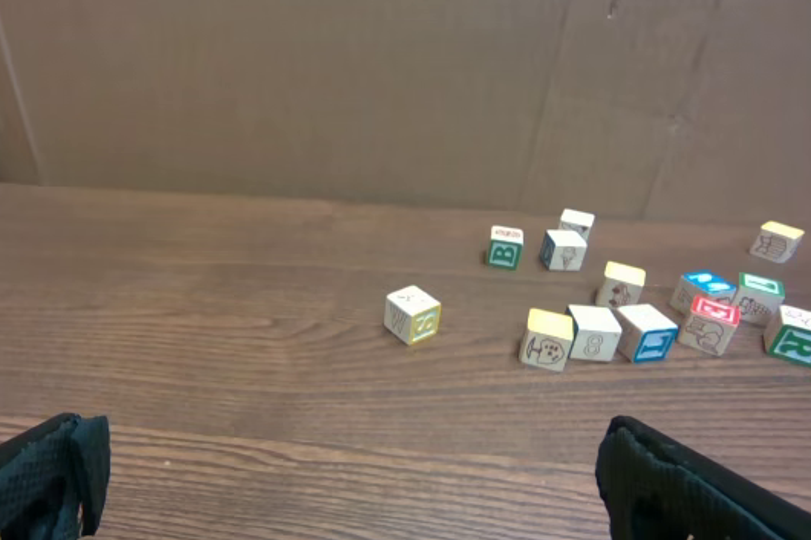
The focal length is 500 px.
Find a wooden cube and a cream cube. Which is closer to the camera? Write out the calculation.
Wooden cube: at (649, 332), depth ≈ 35.8 cm
Cream cube: at (779, 237), depth ≈ 50.1 cm
Compare the depths: 35.8 < 50.1
Closer to the camera: wooden cube
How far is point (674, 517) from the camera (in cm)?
6.8
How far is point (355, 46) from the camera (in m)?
0.550
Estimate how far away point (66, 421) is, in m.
0.091
